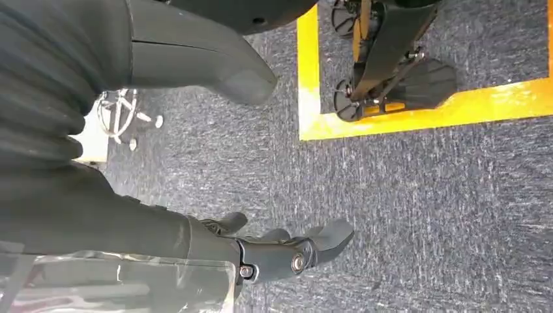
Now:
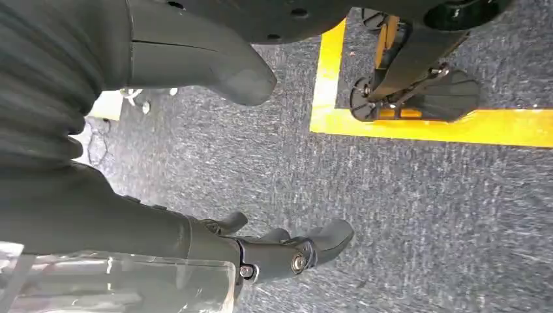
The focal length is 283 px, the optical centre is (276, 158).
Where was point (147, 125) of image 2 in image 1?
[136, 161]
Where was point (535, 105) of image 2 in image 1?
[509, 80]
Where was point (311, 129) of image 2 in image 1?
[301, 138]
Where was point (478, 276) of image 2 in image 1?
[491, 255]
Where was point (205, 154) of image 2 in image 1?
[198, 181]
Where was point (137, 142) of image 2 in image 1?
[127, 180]
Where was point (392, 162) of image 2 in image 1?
[385, 157]
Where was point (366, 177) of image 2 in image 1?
[363, 175]
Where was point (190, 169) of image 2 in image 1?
[184, 198]
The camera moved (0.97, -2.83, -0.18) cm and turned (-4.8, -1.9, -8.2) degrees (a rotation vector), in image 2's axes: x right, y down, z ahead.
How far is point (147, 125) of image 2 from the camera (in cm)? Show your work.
Match in image 1: (136, 161)
Lens distortion: small
Corrected for the turn = (136, 161) rotated by (4.8, 1.9, 8.2) degrees = (149, 118)
Parallax in y = 118 − 125 = -7 px, too small to triangulate
Depth by eye ≈ 126.9 cm
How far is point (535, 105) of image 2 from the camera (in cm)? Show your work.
Match in image 1: (509, 80)
Lens distortion: small
Corrected for the turn = (509, 80) rotated by (4.8, 1.9, 8.2) degrees = (542, 88)
Parallax in y = 88 − 105 = -17 px
Pixels from centre = 88 − 158 = -70 px
Depth = (focal length × move down − pixels from centre × move ahead) ÷ parallax = (283 × (-2.83) − (-70) × (-0.18)) ÷ (-17) = (-800.89 − 12.6) ÷ (-17) = -813.49 ÷ (-17) = 47.9 cm
